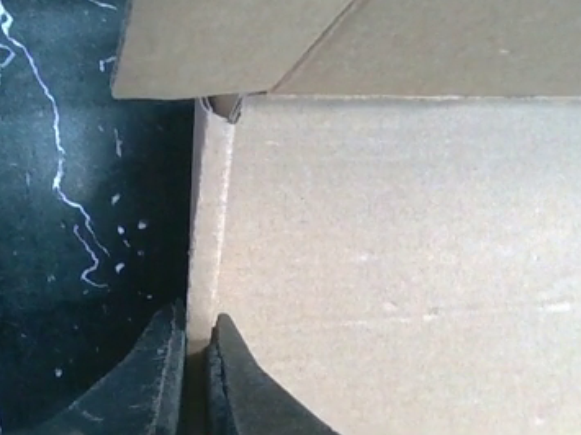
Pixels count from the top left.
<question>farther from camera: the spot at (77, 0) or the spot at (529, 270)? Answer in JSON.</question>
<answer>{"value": "spot at (529, 270)"}</answer>
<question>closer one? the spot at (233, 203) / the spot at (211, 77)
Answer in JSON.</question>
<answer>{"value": "spot at (211, 77)"}</answer>
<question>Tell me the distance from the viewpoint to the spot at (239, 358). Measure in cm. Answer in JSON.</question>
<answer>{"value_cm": 11.0}</answer>
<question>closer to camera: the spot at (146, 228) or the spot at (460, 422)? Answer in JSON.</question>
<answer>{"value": "spot at (146, 228)"}</answer>
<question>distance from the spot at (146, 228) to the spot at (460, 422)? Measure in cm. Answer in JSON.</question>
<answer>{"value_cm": 11.3}</answer>
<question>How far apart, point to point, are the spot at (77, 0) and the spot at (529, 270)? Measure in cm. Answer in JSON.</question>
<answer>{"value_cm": 13.4}</answer>
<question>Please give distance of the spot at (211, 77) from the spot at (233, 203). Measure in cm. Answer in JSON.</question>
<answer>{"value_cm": 5.2}</answer>
